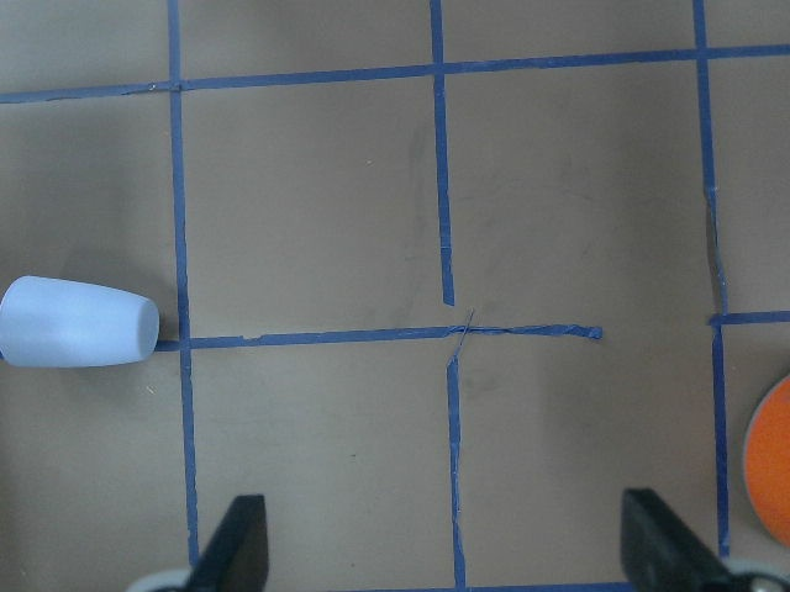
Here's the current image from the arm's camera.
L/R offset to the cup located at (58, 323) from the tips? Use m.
0.285 meters left.
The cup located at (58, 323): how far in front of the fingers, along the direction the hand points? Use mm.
Roughly 296 millimeters.
